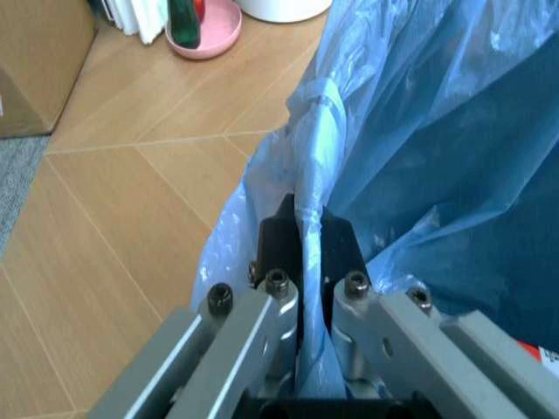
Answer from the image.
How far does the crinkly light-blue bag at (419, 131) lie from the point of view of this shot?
Depth: 19.2 cm.

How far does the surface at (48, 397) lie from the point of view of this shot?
Depth: 39.9 cm.

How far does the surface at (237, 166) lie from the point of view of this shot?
Depth: 57.9 cm.

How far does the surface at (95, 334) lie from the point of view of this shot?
Depth: 43.7 cm.

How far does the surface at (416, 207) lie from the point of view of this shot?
Depth: 23.6 cm.

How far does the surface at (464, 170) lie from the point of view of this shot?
Depth: 20.5 cm.

